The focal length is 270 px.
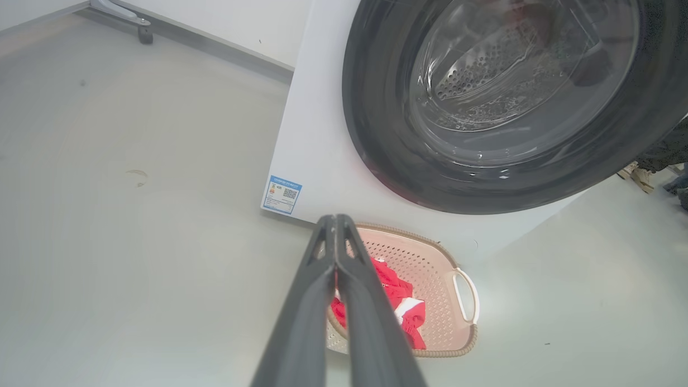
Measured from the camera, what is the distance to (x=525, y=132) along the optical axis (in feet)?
1.559

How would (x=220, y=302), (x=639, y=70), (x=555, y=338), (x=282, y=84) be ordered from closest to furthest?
(x=639, y=70) → (x=220, y=302) → (x=555, y=338) → (x=282, y=84)

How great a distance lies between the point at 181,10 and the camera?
1.008m

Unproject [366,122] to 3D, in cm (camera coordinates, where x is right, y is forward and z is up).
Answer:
(3.6, 44.1, 11.1)

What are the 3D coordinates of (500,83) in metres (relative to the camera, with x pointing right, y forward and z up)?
(0.246, 0.439, 0.173)

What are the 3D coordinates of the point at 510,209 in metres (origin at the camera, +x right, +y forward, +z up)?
(0.307, 0.509, -0.030)

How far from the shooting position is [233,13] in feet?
3.283

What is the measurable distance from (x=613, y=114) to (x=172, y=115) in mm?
1010

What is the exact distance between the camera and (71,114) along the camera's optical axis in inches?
27.09

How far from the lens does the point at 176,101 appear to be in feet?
2.838

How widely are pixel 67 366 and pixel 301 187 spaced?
19.02 inches

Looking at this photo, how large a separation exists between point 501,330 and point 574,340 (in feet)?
0.989

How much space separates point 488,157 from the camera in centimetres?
49.6

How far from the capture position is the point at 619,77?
15.08 inches

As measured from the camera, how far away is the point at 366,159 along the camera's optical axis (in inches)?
19.42

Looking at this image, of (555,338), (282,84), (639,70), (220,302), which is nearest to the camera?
(639,70)

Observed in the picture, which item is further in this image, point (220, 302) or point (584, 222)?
point (584, 222)

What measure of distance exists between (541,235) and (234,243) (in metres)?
1.189

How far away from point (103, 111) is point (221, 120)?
30.5cm

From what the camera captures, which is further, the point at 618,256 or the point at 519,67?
the point at 618,256

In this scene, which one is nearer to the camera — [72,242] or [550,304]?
[72,242]

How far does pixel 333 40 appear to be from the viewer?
15.08 inches

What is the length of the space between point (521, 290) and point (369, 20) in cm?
92.0
